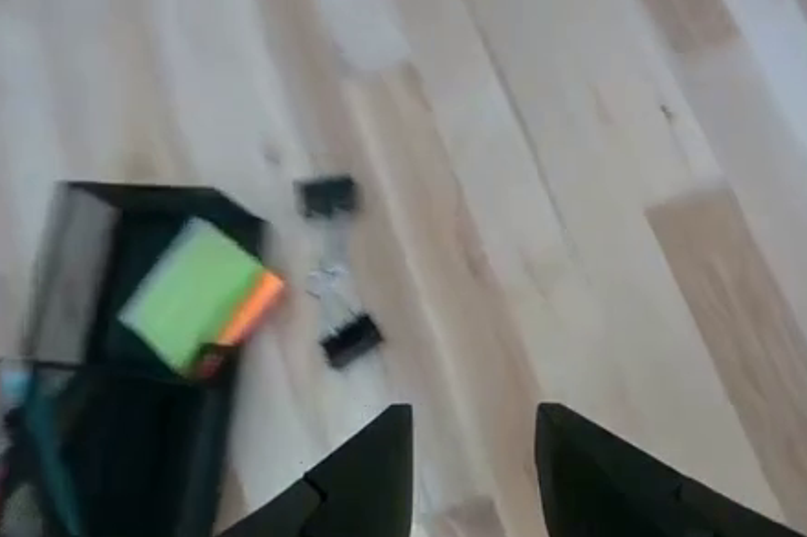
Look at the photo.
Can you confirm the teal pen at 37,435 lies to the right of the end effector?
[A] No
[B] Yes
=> A
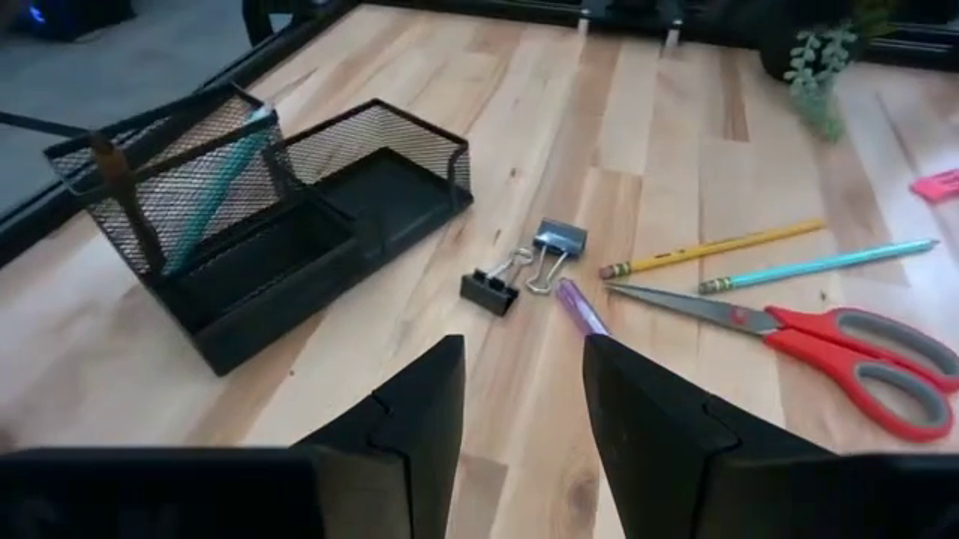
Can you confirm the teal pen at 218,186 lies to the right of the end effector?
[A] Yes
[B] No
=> B
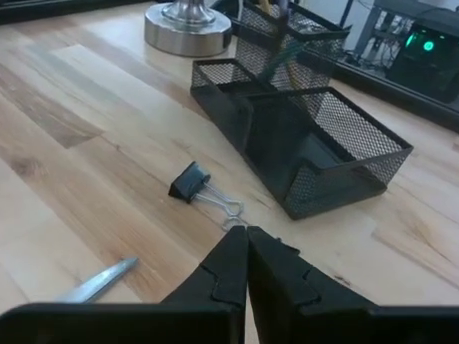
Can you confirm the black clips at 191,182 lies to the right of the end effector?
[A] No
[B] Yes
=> A
